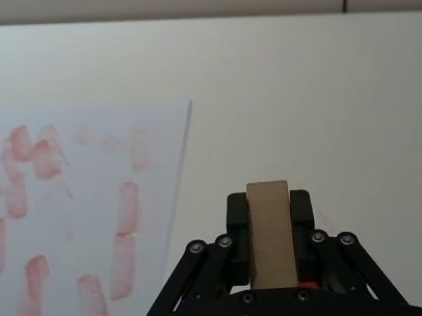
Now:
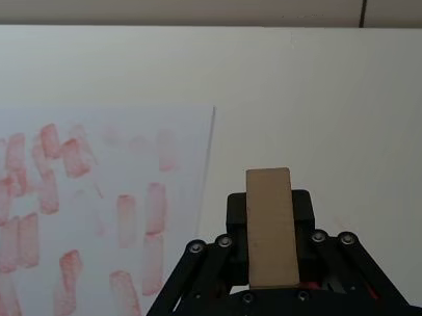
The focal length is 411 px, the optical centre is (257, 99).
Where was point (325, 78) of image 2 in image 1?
[306, 66]
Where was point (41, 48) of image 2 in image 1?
[14, 50]
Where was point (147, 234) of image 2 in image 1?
[118, 235]
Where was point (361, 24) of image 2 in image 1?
[344, 8]
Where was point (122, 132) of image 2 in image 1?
[94, 131]
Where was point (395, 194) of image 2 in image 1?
[378, 183]
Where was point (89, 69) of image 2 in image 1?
[63, 68]
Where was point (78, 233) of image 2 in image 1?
[46, 237]
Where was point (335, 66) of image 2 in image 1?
[316, 53]
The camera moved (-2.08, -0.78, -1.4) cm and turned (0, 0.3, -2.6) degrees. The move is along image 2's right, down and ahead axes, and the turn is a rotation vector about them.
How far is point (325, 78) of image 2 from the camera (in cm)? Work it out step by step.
Same point in image 1: (306, 66)
Lens distortion: small
Corrected for the turn = (306, 66) rotated by (0, -0.3, 2.6) degrees = (305, 68)
Shift in x = 305 − 325 = -20 px
Pixels from centre = 305 − 257 = 48 px
Depth = (focal length × move right − pixels from centre × move ahead) / shift = (411 × (-2.08) − 48 × (-1.4)) / (-20) = (-854.88 − (-67.2)) / (-20) = -787.68 / (-20) = 39.4 cm
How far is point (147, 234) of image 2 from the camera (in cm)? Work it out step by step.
Same point in image 1: (118, 235)
Lens distortion: small
Corrected for the turn = (118, 235) rotated by (0, -0.3, 2.6) degrees = (110, 229)
Shift in x = 110 − 147 = -37 px
Pixels from centre = 110 − 257 = -147 px
Depth = (focal length × move right − pixels from centre × move ahead) / shift = (411 × (-2.08) − (-147) × (-1.4)) / (-37) = (-854.88 − 205.8) / (-37) = -1060.68 / (-37) = 28.7 cm
